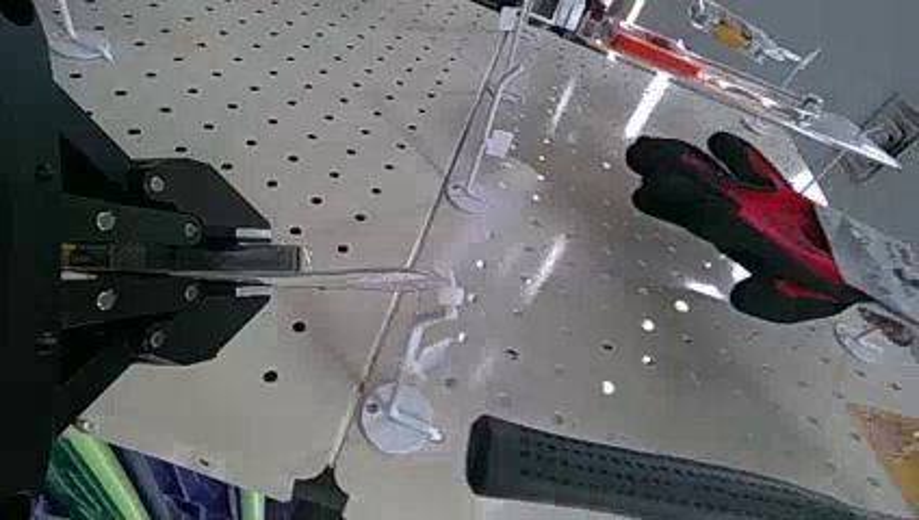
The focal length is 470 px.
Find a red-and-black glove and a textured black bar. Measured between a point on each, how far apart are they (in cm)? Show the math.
Red-and-black glove: pixel (738, 206), depth ≈ 26.9 cm
Textured black bar: pixel (532, 464), depth ≈ 13.9 cm
Gap in the image plane ≈ 16.6 cm
Depth gap = 26.9 - 13.9 = 13.0 cm
Distance = sqrt(gap in the image plane^2 + depth gap^2) = sqrt(16.6^2 + 13.0^2) = 21.1 cm
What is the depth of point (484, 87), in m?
0.452
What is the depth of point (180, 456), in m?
0.189
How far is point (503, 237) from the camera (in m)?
0.318
